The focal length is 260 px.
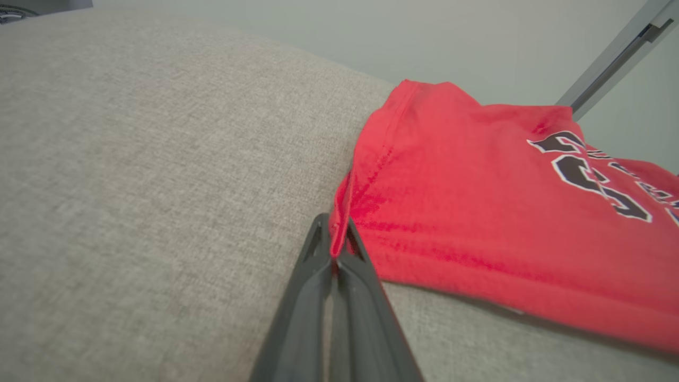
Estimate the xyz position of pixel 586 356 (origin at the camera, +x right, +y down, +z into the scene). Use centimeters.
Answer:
(9.4, 6.5, 9.2)

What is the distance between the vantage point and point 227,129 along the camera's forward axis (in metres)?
0.129

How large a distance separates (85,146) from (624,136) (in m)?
0.733

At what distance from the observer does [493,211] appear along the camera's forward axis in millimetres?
125

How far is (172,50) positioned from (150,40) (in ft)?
0.075

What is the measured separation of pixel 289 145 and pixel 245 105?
4.0cm

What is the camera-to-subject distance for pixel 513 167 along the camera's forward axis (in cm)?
15.7

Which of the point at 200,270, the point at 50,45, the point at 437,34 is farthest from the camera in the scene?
the point at 437,34

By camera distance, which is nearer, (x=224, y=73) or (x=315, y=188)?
(x=315, y=188)

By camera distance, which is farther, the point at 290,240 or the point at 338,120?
the point at 338,120

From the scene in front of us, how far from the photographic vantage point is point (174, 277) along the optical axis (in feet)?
0.261

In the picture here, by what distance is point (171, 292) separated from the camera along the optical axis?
0.252 ft

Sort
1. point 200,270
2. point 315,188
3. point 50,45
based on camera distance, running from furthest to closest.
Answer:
1. point 50,45
2. point 315,188
3. point 200,270

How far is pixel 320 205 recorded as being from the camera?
0.362 ft

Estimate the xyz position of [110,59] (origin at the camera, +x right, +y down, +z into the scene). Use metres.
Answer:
(-0.136, -0.076, 0.151)

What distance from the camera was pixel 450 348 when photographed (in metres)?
0.084

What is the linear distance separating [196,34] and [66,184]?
0.161 metres

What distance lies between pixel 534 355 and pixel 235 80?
0.198 meters

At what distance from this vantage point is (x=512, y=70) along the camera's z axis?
1.371 ft

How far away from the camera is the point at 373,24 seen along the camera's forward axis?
0.409 m

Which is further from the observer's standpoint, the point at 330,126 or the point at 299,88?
the point at 299,88

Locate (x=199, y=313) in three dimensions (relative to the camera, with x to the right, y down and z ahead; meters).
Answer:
(-0.040, 0.037, 0.075)

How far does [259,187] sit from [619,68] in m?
0.586
